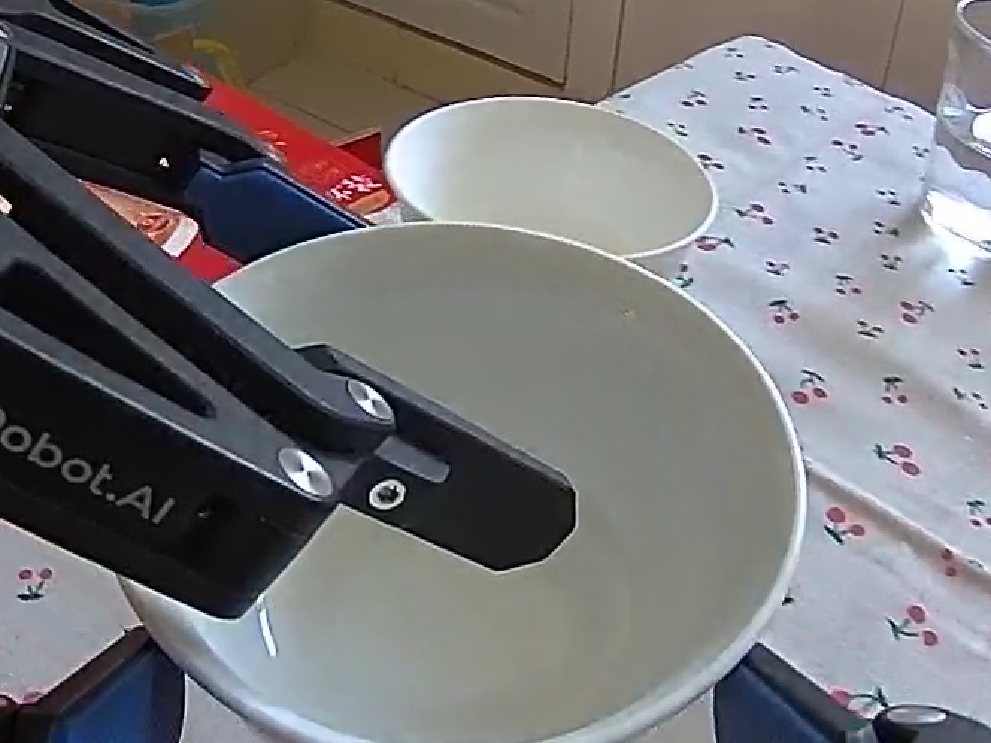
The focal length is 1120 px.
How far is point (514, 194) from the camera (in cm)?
40.5
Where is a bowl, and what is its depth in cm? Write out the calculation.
Pixel: (560, 167)
Endpoints: (395, 138), (716, 206)
Size in pixels = √((716 - 395)² + (206 - 138)²) = 328 px
Physical size ≈ 11.3 cm
Depth = focal length · physical size / size in pixels = 1120 · 11.3 / 328 = 38.6 cm
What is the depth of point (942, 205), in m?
0.455
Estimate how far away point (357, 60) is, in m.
1.774
